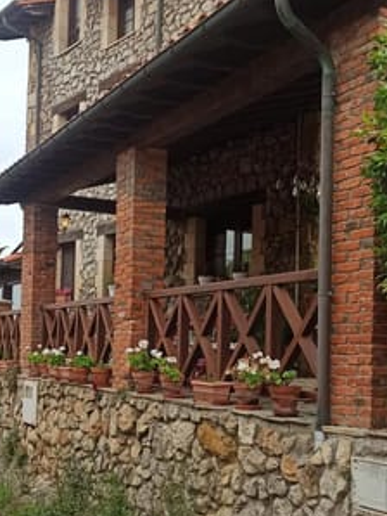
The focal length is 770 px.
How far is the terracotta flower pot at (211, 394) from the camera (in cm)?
602.9
